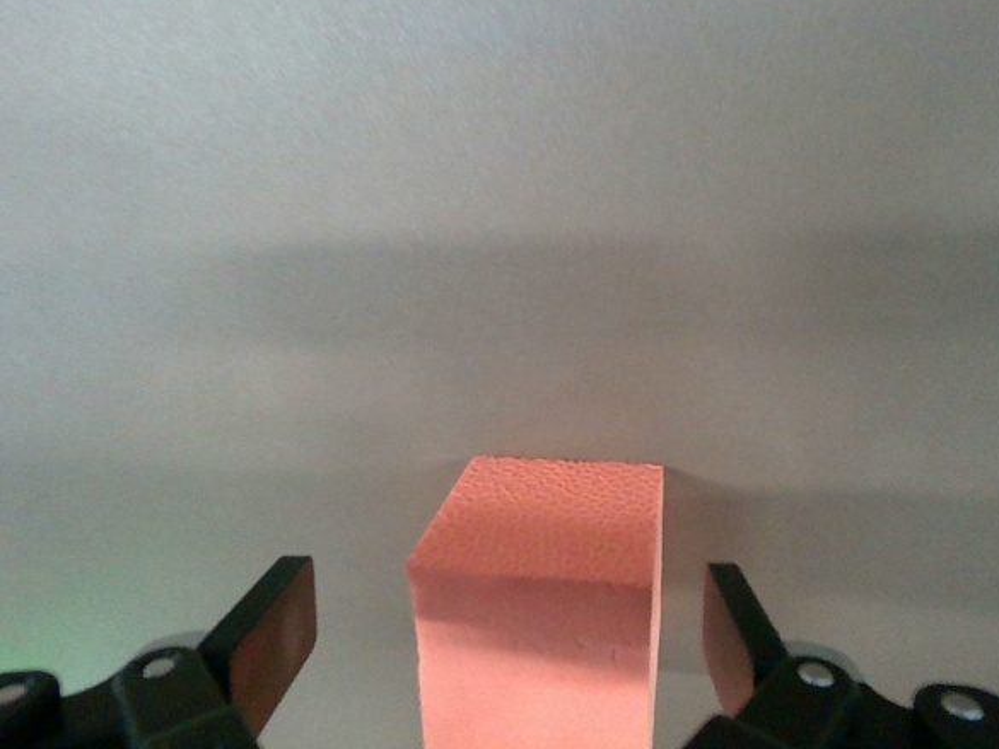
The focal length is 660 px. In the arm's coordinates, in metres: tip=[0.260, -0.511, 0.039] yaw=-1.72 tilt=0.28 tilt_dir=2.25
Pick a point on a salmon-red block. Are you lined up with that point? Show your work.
Salmon-red block: at (538, 604)
Going straight down, the gripper lands at: (510, 596)
Gap right in the picture ≈ 0.009 m
Gap up in the picture ≈ 0.005 m
Picture right, in the arm's axes = (cos(yaw), sin(yaw)) = (cos(-1.72), sin(-1.72)) = (-0.149, -0.989)
Picture up, in the arm's axes = (-sin(yaw), cos(yaw)) = (0.989, -0.149)
Move = gap right * picture right + gap up * picture up = 0.009 * (-0.149, -0.989) + 0.005 * (0.989, -0.149) = (0.004, -0.010) m
Target = tip + move = (0.260, -0.511) + (0.004, -0.010) = (0.264, -0.521) m
Distance to move = sqrt(0.004^2 + (-0.010)^2) = 0.011 m
Lined up (within 0.02 m)? 0.011 < 0.02, so yes
